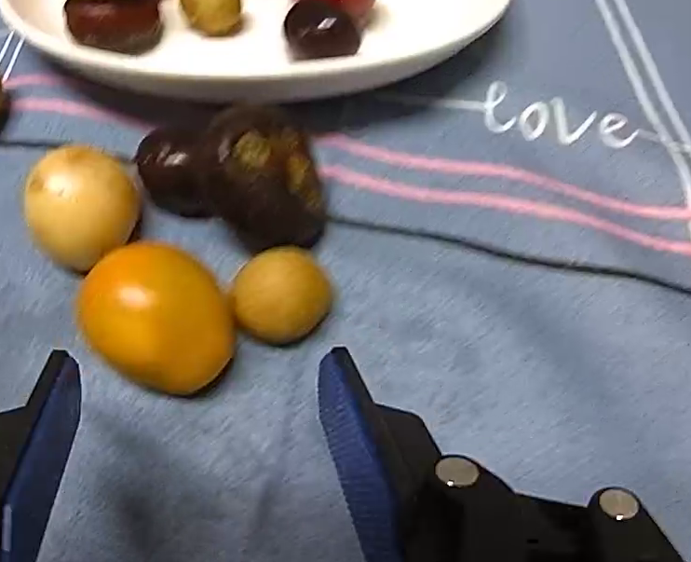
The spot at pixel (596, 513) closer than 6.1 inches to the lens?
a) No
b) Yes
b
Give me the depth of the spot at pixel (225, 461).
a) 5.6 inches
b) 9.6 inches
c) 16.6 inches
a
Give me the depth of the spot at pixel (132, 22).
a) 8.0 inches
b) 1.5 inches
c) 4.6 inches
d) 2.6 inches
a
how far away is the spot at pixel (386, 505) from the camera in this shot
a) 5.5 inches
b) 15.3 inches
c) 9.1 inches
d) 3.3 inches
d
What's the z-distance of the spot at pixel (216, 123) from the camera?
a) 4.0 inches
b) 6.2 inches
b
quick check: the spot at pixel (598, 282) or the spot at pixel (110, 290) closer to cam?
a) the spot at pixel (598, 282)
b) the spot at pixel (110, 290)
b
